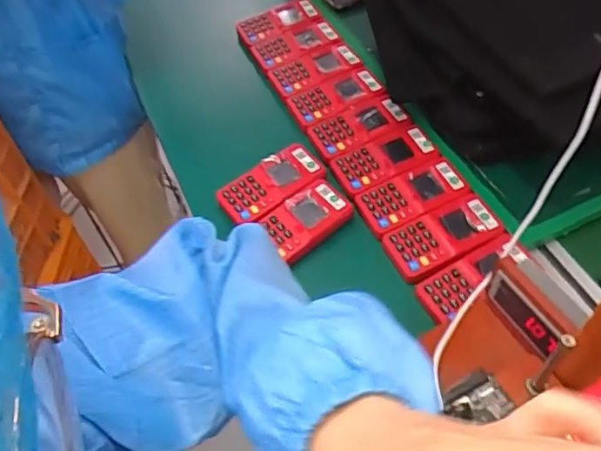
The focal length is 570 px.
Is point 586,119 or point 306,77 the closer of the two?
point 586,119

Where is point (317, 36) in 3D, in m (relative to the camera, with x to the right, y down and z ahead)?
(0.024, -0.262, 0.786)

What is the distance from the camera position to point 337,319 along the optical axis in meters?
0.285

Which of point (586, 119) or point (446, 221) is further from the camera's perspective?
point (446, 221)

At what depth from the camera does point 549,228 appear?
59.6cm

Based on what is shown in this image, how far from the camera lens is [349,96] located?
28.52 inches

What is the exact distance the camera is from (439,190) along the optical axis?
63.7 cm

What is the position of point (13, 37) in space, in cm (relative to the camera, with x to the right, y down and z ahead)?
(-27.1, -17.7, 54.9)

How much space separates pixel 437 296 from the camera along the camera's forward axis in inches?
21.98

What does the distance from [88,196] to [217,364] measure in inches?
15.49

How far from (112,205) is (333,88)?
30.9 cm

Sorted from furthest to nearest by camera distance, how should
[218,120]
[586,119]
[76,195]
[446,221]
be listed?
1. [218,120]
2. [76,195]
3. [446,221]
4. [586,119]

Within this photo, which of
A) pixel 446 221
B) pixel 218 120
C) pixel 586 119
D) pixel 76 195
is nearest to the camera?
pixel 586 119

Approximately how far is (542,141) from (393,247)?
0.198 metres

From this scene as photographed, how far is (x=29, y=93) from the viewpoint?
1.993 ft

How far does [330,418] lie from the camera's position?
239 mm

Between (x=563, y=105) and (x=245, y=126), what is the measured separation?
387mm

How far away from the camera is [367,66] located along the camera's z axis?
0.754 meters

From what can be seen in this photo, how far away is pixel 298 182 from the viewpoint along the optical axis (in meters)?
0.641

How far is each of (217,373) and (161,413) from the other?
0.042m

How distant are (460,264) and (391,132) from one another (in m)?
0.191

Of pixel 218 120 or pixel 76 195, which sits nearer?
pixel 76 195

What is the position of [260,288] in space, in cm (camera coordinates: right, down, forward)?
(-2.4, 3.8, 34.4)
